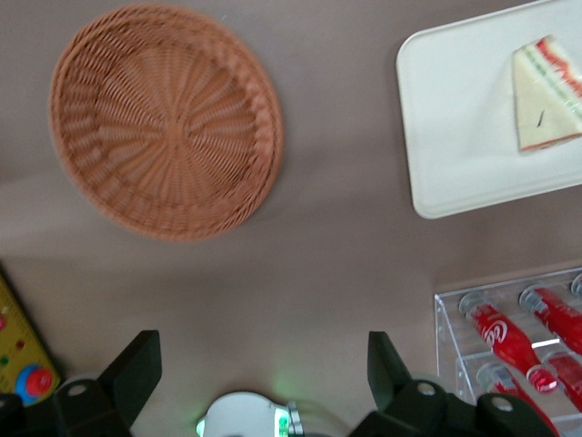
1. For the TCP to reach the reddish-brown wicker basket at (165, 119), what translation is needed in the TCP frame in inches?
6.2 left / 5.4 up / 13.4 forward
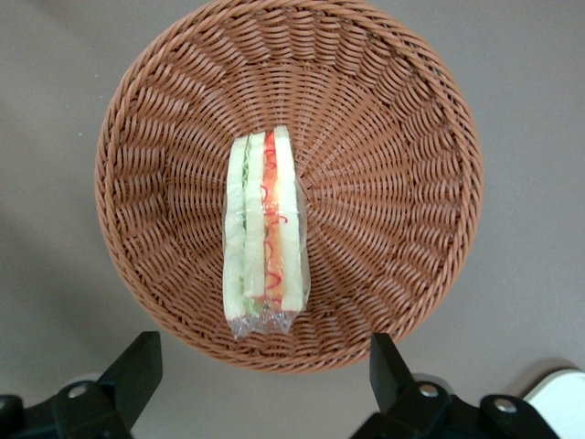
2. For the TCP to reach the sandwich at (263, 238), what translation is needed in the TCP frame in inches?
0.3 left / 1.3 up / 2.8 forward
